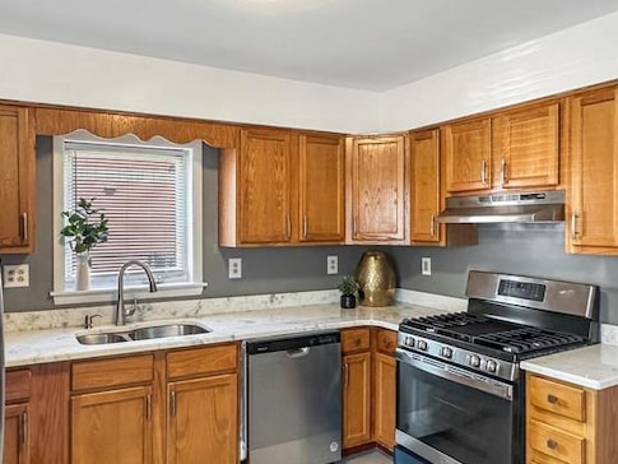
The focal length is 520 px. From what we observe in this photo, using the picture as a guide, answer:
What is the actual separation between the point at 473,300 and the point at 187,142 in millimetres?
2035

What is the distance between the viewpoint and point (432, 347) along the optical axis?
2829 mm

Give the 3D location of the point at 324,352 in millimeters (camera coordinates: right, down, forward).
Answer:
(88, 716, 3078)

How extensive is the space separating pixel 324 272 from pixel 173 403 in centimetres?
164

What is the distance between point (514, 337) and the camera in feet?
8.72

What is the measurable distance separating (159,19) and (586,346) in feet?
8.62

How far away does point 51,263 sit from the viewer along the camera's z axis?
292cm

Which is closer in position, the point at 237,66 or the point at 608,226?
the point at 608,226

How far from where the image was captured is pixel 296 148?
3.52 m

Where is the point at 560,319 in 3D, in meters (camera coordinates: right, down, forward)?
(1.33, 0.47, 2.86)

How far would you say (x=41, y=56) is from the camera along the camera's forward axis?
8.99 feet

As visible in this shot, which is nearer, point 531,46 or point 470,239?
point 531,46

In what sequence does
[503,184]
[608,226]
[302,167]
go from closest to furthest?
1. [608,226]
2. [503,184]
3. [302,167]

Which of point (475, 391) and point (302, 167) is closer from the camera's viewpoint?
point (475, 391)

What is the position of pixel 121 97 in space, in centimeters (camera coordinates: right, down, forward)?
(-106, -76, 295)

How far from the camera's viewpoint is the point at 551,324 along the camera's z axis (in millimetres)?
2892

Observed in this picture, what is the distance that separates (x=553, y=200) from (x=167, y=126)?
7.05ft

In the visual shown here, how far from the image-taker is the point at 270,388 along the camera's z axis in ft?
9.48

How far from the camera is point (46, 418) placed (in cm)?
233

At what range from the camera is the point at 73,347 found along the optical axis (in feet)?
8.01

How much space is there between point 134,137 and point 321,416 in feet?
6.58

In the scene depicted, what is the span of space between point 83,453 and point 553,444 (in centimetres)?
216

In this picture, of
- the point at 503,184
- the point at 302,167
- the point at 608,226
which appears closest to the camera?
the point at 608,226
